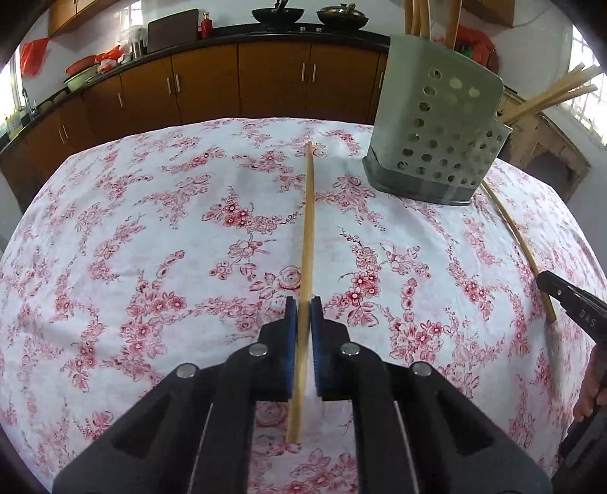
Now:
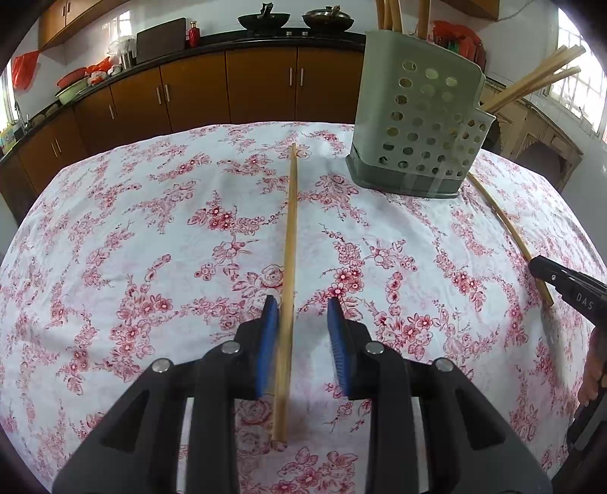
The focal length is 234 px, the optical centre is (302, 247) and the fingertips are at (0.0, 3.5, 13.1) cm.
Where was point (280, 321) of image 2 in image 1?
[298, 324]
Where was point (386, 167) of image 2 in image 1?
[403, 172]
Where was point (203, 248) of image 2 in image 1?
[218, 245]
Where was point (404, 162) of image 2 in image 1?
[422, 168]
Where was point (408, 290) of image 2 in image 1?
[422, 297]
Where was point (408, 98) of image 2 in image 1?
[431, 106]
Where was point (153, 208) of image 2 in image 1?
[166, 201]
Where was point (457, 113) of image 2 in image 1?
[476, 123]
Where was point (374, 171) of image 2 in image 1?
[392, 175]
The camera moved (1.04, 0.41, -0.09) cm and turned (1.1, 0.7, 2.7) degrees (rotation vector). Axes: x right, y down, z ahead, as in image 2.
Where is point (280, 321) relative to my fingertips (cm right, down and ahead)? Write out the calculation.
Same point in image 1: (298, 324)
Lens distortion: small
Without the rotation = (298, 324) rotated by (-1.1, -0.7, -2.7) degrees = (299, 329)
Parallax in x = 299 - 280 = 19 px
Pixels from centre = 299 - 302 = -3 px
Depth = (focal length * move right - pixels from centre * move ahead) / parallax = (234 * 1.04 - (-3) * (-0.09)) / 19 = (243.36 - 0.27) / 19 = 243.09 / 19 = 12.8 cm
Right of the camera: about -1.3 cm
Down from the camera: about 4.2 cm
From the fingertips = (right, down, depth) - fingertips = (-1.3, 4.2, 12.8) - (0.0, 3.5, 13.1) = (-1.3, 0.7, -0.3) cm
Between the fingers? yes
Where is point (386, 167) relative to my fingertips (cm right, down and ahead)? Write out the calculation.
Same point in image 1: (403, 172)
Lens distortion: too large to triangulate
Estimated depth: about 19.1 cm
Right of the camera: about 7.4 cm
Down from the camera: about -7.2 cm
From the fingertips = (right, down, depth) - fingertips = (7.4, -7.2, 19.1) - (0.0, 3.5, 13.1) = (7.4, -10.7, 6.0) cm
Between the fingers? no
